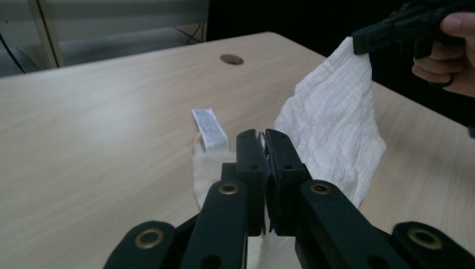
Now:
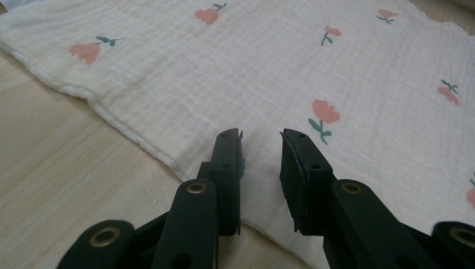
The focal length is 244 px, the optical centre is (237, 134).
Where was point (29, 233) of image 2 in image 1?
out of view
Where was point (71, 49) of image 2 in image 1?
hidden
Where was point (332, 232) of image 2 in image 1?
on the gripper
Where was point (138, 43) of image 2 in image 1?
hidden
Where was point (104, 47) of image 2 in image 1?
hidden
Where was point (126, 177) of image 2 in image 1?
out of view
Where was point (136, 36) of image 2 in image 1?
hidden
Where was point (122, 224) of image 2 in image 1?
on the gripper
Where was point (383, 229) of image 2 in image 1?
on the gripper
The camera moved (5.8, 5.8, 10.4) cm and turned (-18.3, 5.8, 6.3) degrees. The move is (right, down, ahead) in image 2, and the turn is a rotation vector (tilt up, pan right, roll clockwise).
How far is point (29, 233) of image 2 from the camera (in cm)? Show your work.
Same point in image 1: out of view, so can't triangulate
Depth ≈ 8.6 cm
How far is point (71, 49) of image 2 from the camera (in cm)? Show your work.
Same point in image 1: hidden, so can't triangulate
Depth ≈ 13.2 cm
